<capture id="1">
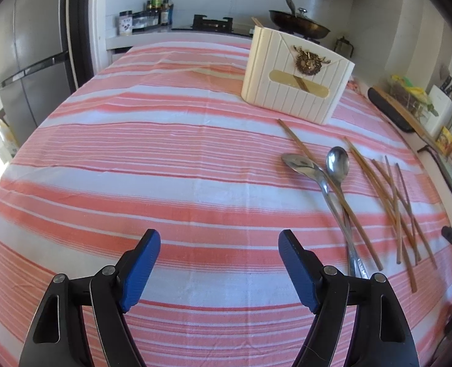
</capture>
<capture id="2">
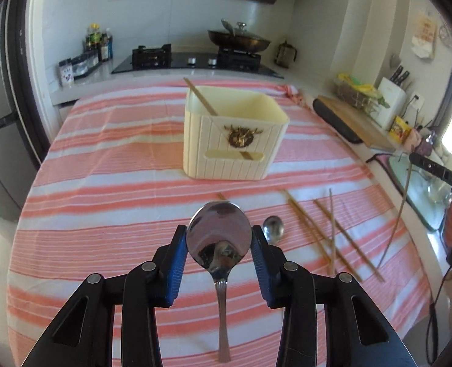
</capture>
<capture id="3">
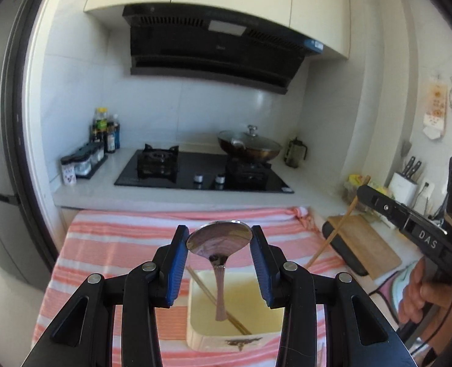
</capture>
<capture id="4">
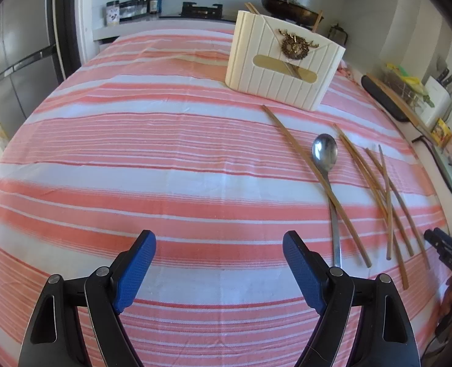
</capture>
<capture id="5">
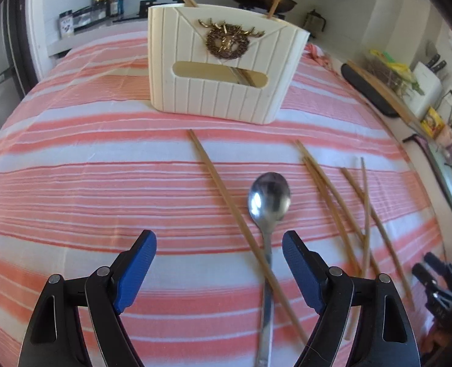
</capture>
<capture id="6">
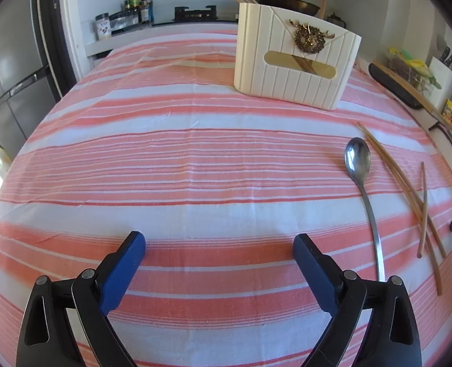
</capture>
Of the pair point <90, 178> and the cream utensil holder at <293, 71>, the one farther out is the cream utensil holder at <293, 71>.
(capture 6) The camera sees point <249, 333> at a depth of 3in.
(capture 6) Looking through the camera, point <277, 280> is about 4in away.
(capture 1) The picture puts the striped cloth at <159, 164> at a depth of 7in.
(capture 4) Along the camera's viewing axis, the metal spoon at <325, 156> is 7in out.
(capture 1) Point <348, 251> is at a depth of 6in.
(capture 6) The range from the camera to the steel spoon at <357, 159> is 6in.
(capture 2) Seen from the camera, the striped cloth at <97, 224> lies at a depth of 9in.
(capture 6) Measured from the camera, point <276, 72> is 8in away.
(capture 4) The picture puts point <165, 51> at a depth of 13in.
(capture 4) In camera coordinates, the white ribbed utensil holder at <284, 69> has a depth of 9in.
